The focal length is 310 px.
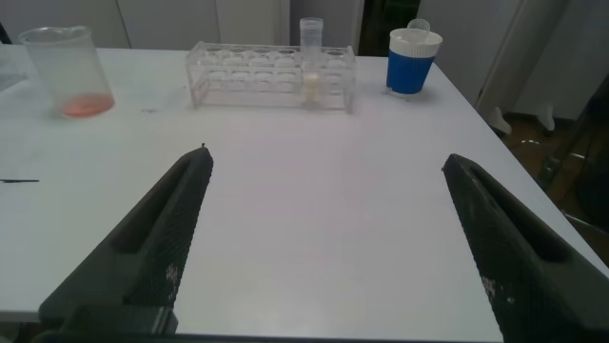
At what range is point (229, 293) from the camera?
240 millimetres

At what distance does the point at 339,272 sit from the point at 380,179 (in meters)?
0.131

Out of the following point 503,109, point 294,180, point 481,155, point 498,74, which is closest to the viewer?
point 294,180

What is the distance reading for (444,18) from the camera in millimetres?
1368

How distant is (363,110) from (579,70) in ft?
6.021

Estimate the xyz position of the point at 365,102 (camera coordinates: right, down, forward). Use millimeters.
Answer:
(101, -114, 485)

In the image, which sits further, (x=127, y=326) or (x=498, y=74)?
(x=498, y=74)

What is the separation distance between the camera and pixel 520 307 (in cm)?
7.8

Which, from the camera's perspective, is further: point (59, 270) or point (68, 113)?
point (68, 113)

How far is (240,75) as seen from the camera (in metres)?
0.448

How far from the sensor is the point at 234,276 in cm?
25.1

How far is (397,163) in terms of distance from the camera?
0.371 m

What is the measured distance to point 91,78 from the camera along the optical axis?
41.7 centimetres

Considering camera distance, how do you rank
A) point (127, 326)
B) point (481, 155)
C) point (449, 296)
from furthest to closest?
point (481, 155)
point (449, 296)
point (127, 326)

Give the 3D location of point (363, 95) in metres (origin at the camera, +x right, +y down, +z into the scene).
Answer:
(0.100, -0.129, 0.503)

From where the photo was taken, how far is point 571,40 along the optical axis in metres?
1.539

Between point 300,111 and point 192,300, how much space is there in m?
0.302

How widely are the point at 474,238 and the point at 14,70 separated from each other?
0.737m

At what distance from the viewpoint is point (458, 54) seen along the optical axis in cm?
145.1

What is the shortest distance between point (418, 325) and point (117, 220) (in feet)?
0.909

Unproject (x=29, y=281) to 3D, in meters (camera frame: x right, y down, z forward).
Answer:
(-0.216, 0.085, 0.243)

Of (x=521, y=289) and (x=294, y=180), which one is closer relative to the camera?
(x=521, y=289)

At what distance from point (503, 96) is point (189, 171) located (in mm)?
1953
